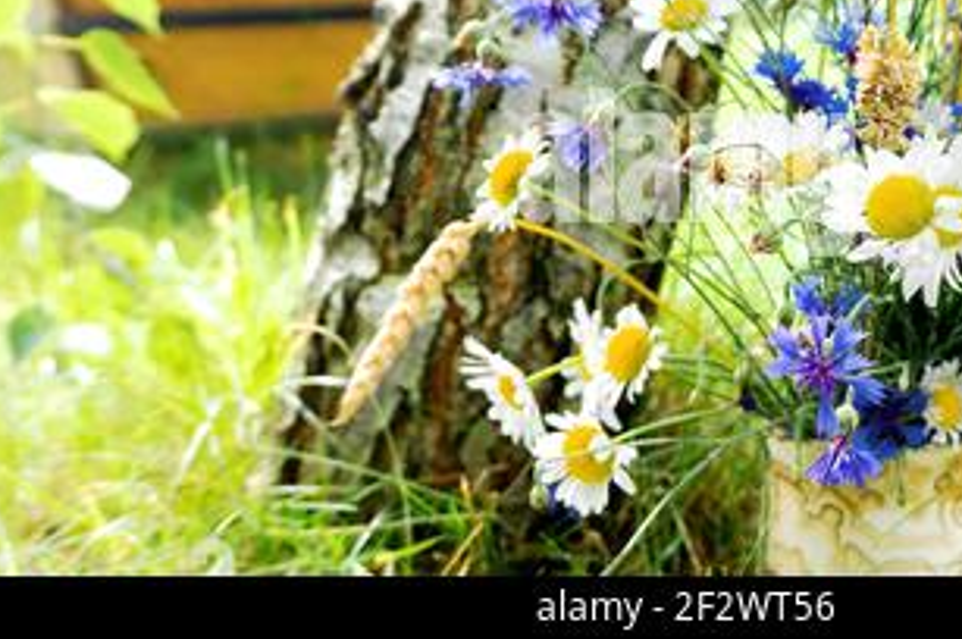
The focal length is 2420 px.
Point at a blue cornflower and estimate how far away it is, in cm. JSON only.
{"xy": [825, 364], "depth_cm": 83.9}
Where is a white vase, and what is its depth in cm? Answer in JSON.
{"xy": [885, 518], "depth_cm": 92.2}
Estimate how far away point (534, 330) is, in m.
1.09
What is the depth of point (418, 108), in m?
1.09
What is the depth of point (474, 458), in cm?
111.4
